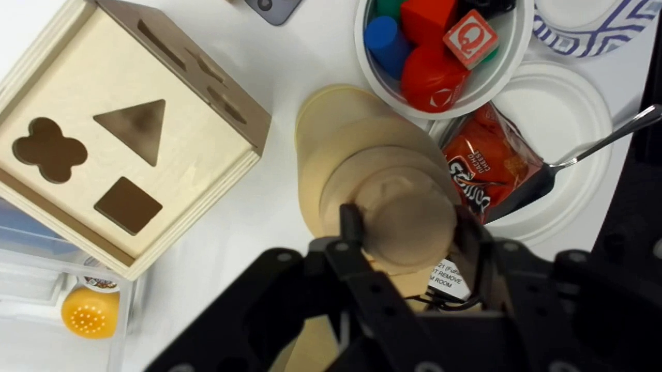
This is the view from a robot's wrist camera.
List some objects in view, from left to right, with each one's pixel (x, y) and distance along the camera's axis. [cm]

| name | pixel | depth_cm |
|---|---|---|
| clear plastic container | [33, 337] | 46.3 |
| wooden shape sorter box | [118, 132] | 25.8 |
| red toy block | [433, 80] | 31.6 |
| red toy block | [472, 39] | 28.7 |
| red Doritos bag | [489, 158] | 36.5 |
| white bowl | [513, 28] | 33.5 |
| black spatula | [542, 182] | 43.9 |
| white paper plate | [557, 111] | 41.4 |
| white bowl | [576, 28] | 38.4 |
| blue patterned plate | [622, 22] | 37.0 |

